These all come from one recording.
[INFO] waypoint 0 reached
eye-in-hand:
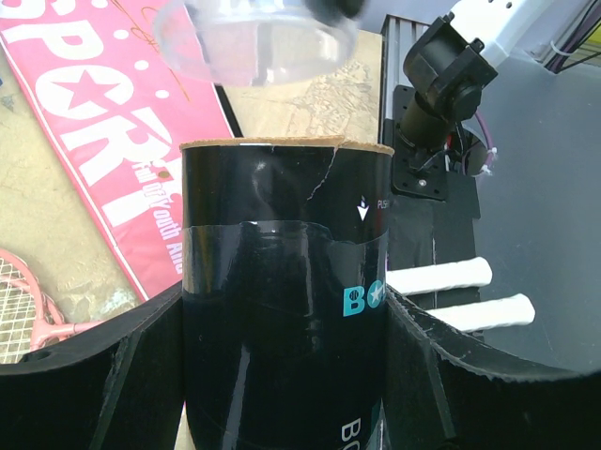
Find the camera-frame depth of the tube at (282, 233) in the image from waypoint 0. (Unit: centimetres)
About 9.1 centimetres
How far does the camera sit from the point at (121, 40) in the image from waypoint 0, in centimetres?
About 49.0 centimetres
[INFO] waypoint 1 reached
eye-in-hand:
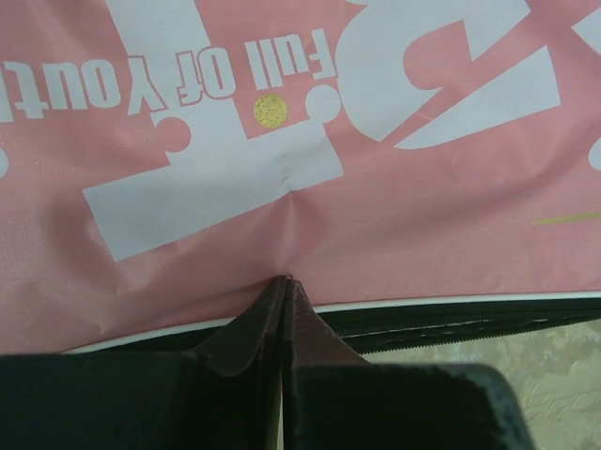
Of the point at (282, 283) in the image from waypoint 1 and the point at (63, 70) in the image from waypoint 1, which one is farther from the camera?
The point at (282, 283) in the image from waypoint 1
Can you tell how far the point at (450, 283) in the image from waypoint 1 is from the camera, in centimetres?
About 18.0 centimetres
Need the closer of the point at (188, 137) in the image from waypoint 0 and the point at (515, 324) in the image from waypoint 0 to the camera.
The point at (515, 324) in the image from waypoint 0
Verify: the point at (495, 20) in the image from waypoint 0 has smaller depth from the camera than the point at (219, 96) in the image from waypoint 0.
Yes
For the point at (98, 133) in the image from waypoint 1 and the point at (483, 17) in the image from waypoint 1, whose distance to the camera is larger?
The point at (483, 17) in the image from waypoint 1
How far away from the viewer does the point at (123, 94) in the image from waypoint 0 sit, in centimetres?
About 44.4 centimetres
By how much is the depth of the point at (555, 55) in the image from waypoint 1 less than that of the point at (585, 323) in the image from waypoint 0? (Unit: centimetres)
22.9 centimetres
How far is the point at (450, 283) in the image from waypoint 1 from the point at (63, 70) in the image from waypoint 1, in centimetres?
About 18.0 centimetres
